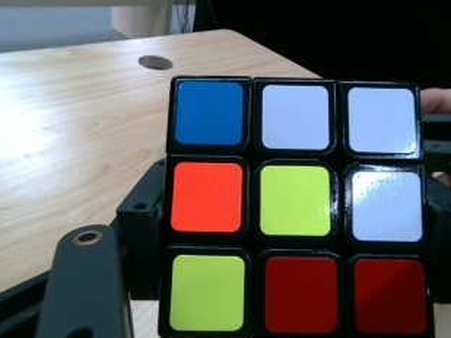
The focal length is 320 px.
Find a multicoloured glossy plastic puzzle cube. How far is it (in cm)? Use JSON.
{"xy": [294, 232], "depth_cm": 7.6}
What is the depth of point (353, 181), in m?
0.078
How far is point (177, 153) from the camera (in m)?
0.081
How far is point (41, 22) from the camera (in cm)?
176.6
